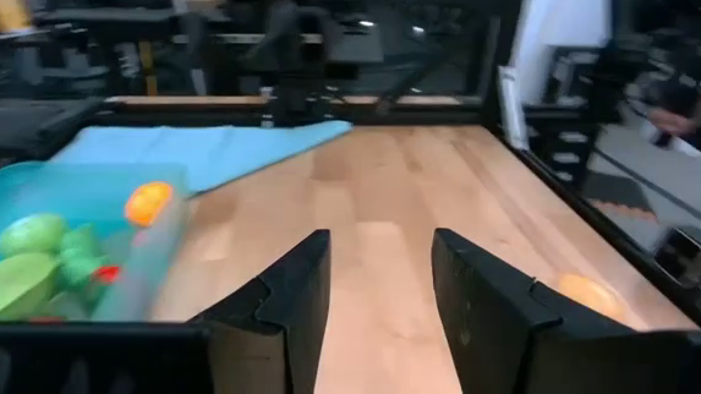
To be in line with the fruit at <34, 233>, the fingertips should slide 295 mm to the left.
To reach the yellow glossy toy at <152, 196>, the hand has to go left.
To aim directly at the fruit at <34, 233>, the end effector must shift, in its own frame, down.
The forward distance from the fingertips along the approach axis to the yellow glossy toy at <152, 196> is 271 mm.
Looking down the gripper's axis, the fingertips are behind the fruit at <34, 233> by 220 mm.
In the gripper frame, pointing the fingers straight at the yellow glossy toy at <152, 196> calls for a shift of 208 mm to the left and 98 mm down.
